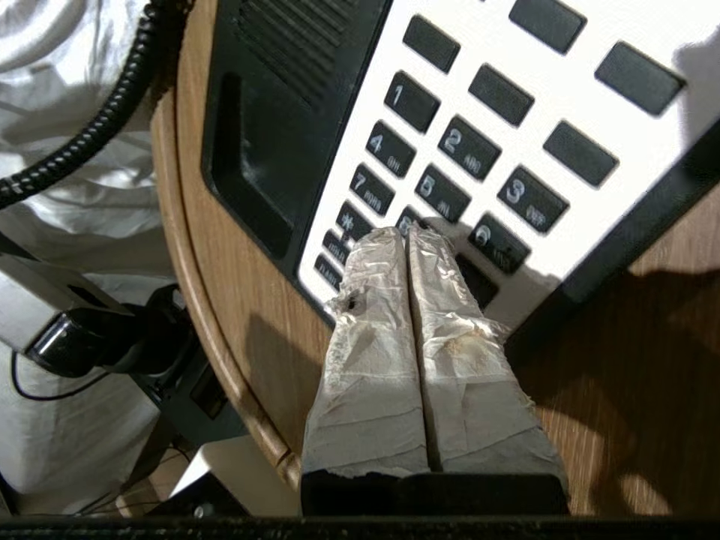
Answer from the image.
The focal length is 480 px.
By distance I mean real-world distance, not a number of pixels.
**distance point column 271, row 244 and point column 127, row 486
No need to be exact.**
156cm

**Using depth, how far is point column 79, row 151 from point column 257, row 178? No need to be exact.**
13cm

**I'm trying to tell which is farther from the camera, point column 379, row 109 or point column 127, row 486.**
point column 127, row 486

**Please tell me the depth of point column 79, row 151 as seen from the camera. No need to be exact.**
26cm

**What's the camera depth reading for point column 154, row 80? No need to be exact.**
28cm

